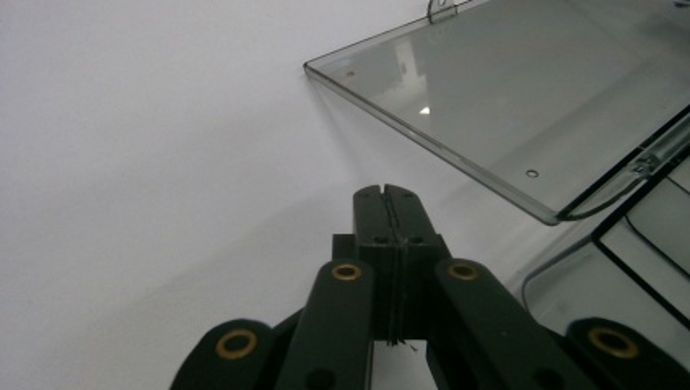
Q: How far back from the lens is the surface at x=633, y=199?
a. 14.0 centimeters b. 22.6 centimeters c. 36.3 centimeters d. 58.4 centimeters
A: a
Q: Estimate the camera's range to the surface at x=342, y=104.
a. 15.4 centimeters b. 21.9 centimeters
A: a
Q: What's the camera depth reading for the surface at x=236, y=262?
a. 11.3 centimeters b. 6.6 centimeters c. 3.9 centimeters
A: a
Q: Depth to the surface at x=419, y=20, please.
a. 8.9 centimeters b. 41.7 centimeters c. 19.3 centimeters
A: c
